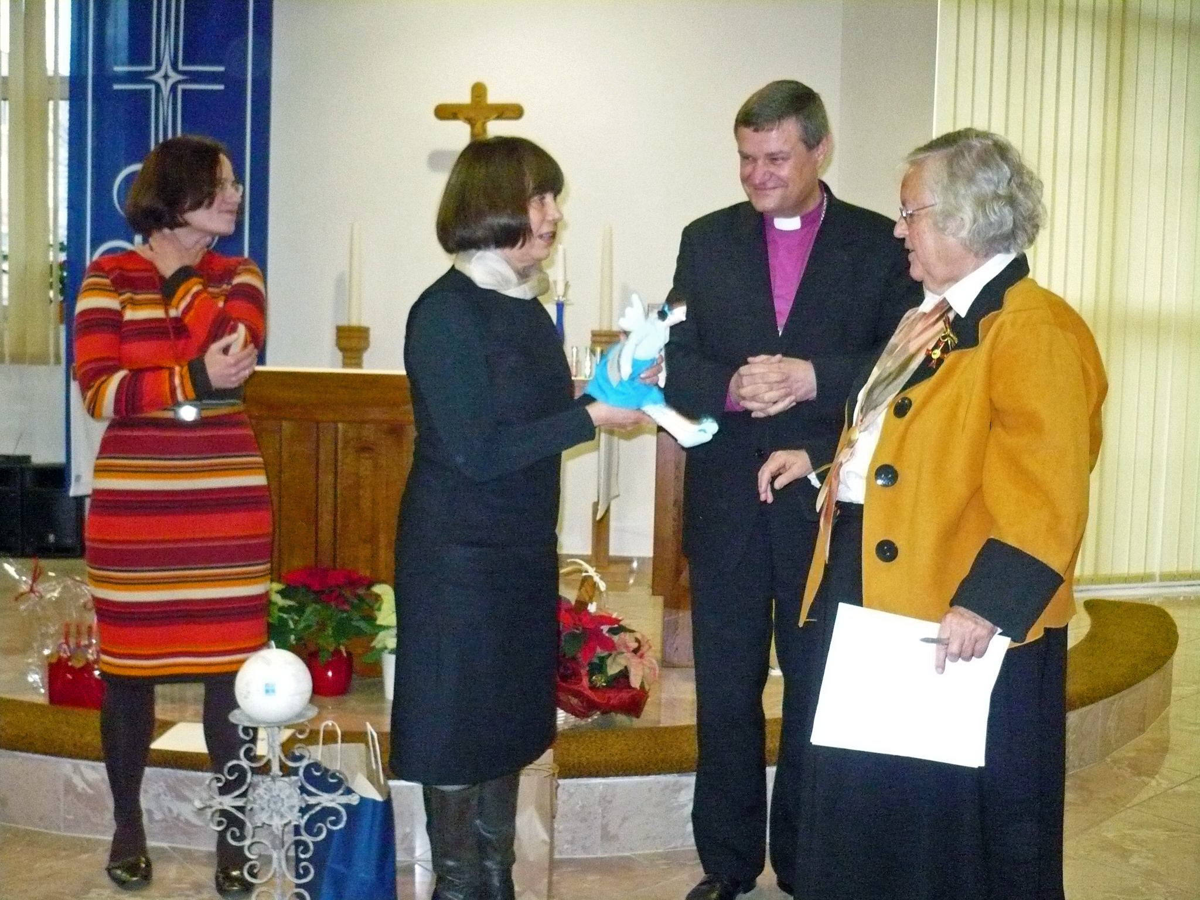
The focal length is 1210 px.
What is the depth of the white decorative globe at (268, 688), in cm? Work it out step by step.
Edge pixels: (269, 641), (269, 724)
True size ≈ 14.3 cm
Apparent size = 724 - 641 = 83 px
Distance from the camera = focal length * true size / apparent size = 1210 * 14.3 / 83 = 208.5 cm
